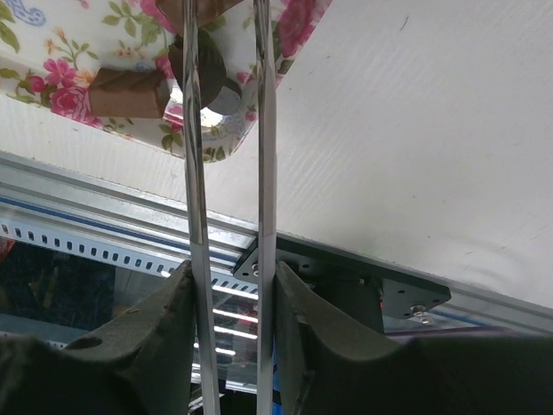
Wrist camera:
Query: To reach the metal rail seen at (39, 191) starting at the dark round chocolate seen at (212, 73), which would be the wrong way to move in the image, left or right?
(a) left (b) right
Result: (b) right
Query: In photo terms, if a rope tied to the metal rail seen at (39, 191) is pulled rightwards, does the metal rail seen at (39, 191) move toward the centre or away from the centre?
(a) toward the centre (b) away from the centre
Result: (a) toward the centre
